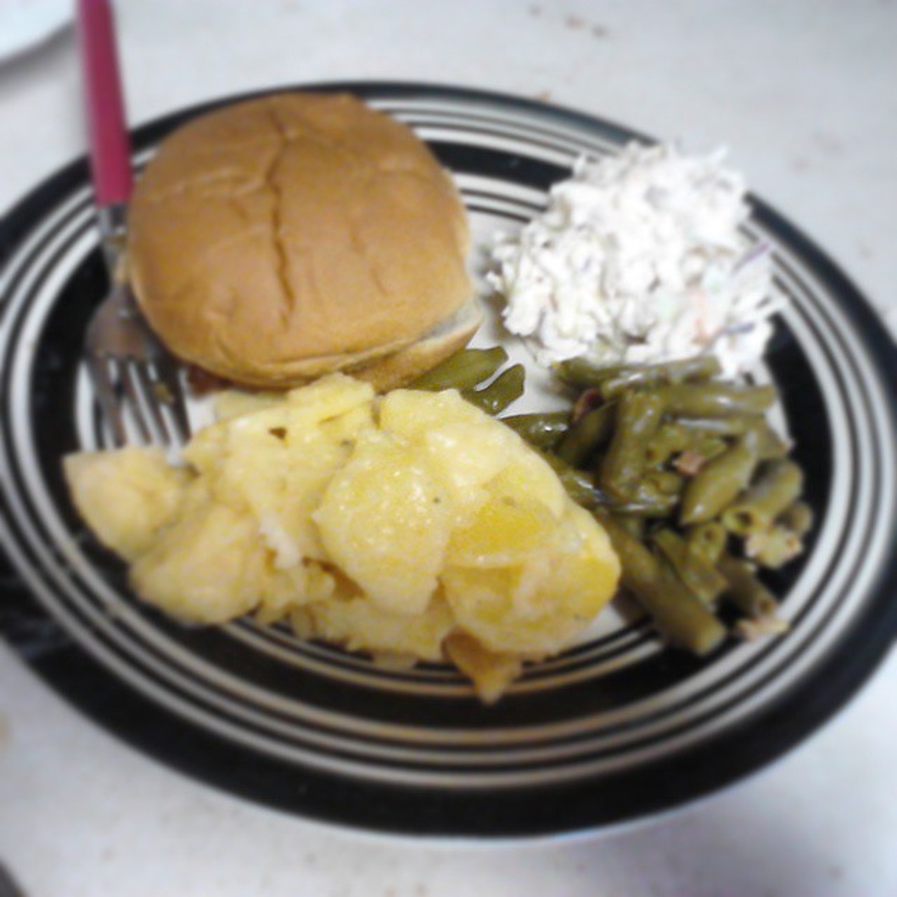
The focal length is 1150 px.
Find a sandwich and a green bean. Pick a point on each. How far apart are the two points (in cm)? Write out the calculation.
Sandwich: at (302, 244), depth ≈ 36.7 cm
Green bean: at (637, 372), depth ≈ 34.6 cm
Difference across the image ≈ 11.2 cm
Depth difference = 36.7 - 34.6 = 2.1 cm
Straight-line distance = √(difference across the image² + depth difference²) = √(11.2² + 2.1²) = 11.4 cm
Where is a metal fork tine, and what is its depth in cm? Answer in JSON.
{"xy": [107, 398], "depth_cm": 35.7}
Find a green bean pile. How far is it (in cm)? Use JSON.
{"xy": [665, 480], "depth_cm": 37.1}
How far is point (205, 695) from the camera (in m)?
0.339
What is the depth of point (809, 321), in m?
0.498
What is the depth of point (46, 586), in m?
0.331
